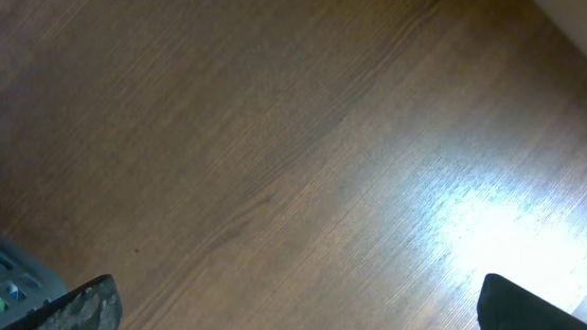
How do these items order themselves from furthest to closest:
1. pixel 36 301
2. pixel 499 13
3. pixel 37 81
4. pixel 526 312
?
1. pixel 499 13
2. pixel 37 81
3. pixel 36 301
4. pixel 526 312

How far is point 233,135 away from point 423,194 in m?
0.22

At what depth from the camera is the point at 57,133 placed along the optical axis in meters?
0.36

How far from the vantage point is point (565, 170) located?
15.86 inches

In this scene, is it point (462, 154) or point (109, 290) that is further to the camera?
point (462, 154)

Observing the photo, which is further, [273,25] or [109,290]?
[273,25]

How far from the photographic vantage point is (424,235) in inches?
15.41

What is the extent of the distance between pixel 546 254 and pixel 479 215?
101 millimetres

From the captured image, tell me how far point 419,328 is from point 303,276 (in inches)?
5.97

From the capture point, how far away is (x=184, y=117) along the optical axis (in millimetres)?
366

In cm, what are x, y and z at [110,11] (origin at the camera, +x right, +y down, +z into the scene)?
(-18.8, -15.9, 35.6)

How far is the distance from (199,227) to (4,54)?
261 mm

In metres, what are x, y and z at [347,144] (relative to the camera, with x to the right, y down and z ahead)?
(0.060, -0.023, 0.381)

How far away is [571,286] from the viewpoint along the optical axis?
0.41 metres

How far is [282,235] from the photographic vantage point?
0.38 meters

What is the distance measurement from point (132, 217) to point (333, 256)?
0.720 ft

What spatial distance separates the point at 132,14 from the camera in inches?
14.10

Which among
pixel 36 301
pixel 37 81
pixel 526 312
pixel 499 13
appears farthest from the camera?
pixel 499 13

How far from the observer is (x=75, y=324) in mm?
77

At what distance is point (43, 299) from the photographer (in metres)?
0.33

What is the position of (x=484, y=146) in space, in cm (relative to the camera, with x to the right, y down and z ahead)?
(22.3, -2.2, 39.4)

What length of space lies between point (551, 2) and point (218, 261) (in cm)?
47.3

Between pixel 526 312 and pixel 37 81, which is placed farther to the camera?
pixel 37 81
